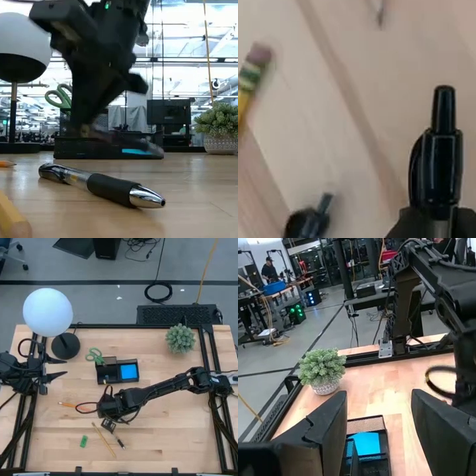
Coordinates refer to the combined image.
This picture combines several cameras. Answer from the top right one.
The range from the camera to the surface at (258,98) is 172 mm.
Looking through the camera, the surface at (471,115) is about 149 mm away.
Measured point to point, the surface at (259,13) and the surface at (357,88) are 52 mm apart.
Measured in 3D, the distance from the surface at (274,83) to the surface at (258,98) is 9 mm.
